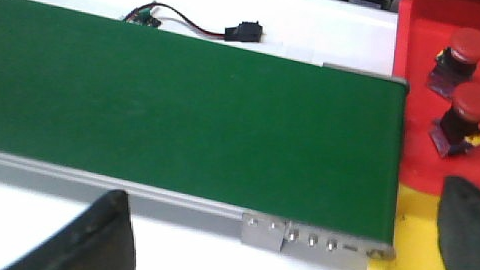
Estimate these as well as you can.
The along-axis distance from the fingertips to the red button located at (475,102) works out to 29 cm.
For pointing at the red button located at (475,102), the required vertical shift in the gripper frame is down.
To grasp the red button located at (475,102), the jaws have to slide right.
